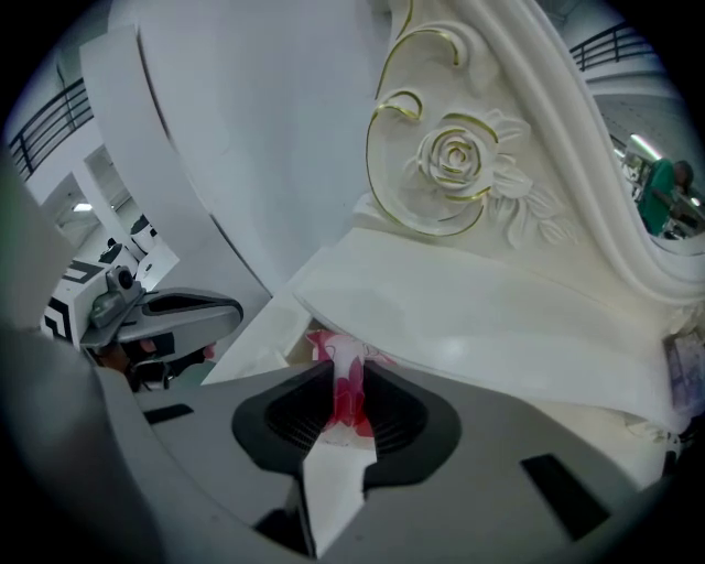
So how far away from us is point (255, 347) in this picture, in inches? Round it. Its depth is about 9 inches.
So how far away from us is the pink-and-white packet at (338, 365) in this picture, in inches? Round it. Its depth is about 4 inches.
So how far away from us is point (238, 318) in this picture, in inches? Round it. Its depth is about 5 inches.
